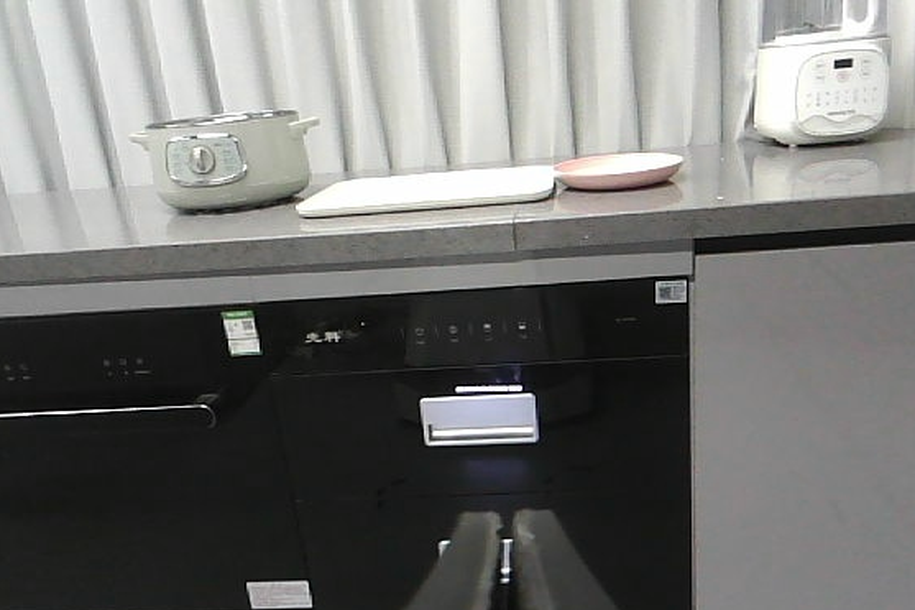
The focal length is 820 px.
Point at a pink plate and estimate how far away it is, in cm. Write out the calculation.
Location: (628, 176)
Edge pixels: (558, 176), (679, 166)
Apparent span = √((679 − 558)² + (176 − 166)²) = 121 px
Physical span ≈ 17.3 cm
Depth = focal length × physical span / apparent span = 820 × 17.3 / 121 = 117.2 cm
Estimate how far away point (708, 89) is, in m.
1.55
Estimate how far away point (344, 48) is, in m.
1.59
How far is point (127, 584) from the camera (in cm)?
128.9
